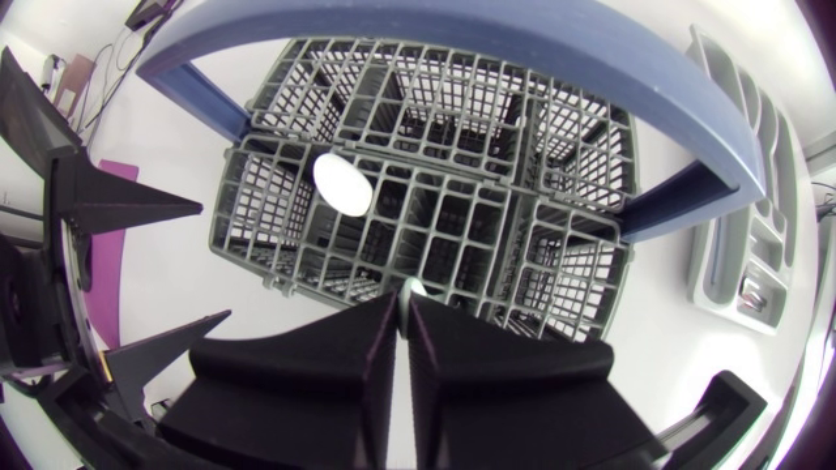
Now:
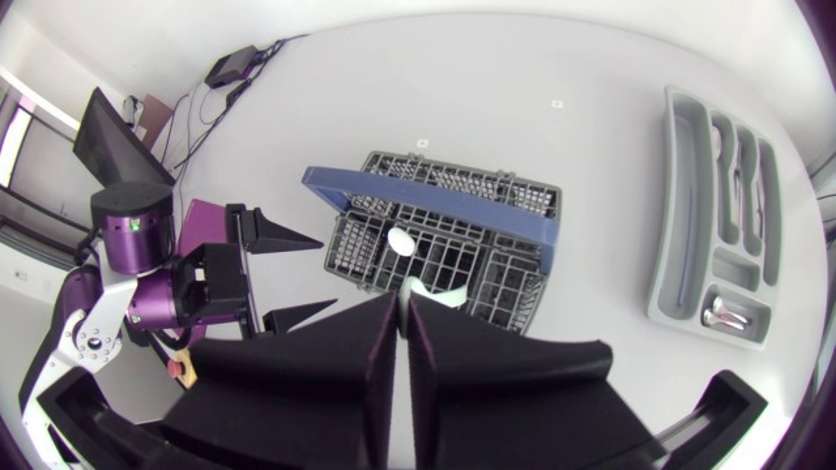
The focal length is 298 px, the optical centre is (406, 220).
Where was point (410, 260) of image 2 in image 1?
[365, 223]
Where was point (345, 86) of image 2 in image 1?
out of view
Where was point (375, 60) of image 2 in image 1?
out of view
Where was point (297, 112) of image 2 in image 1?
hidden
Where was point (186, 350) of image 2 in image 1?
[99, 355]
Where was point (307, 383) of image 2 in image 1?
on the gripper
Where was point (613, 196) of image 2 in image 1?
[642, 136]
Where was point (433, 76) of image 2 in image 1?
out of view
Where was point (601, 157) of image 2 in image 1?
hidden
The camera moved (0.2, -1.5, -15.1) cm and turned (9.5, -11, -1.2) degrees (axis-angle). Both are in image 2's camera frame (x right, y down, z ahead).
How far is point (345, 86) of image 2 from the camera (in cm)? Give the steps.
Match in image 1: out of view, so can't triangulate
Estimated depth ≈ 58.3 cm
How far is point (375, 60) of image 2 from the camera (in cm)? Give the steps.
Match in image 1: out of view, so can't triangulate
Estimated depth ≈ 58.1 cm
